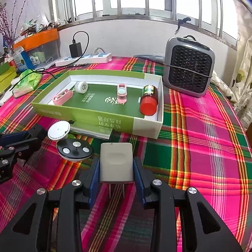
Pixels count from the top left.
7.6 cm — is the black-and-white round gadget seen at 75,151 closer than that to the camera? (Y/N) N
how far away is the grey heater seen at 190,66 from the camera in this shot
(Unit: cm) Approximately 20.6 cm
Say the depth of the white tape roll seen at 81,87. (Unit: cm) Approximately 22.9 cm
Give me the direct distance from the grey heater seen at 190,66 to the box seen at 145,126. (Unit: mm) Approximately 177 mm
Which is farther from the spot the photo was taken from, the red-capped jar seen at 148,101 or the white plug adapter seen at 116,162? The red-capped jar
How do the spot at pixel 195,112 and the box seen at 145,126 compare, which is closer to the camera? The box seen at 145,126
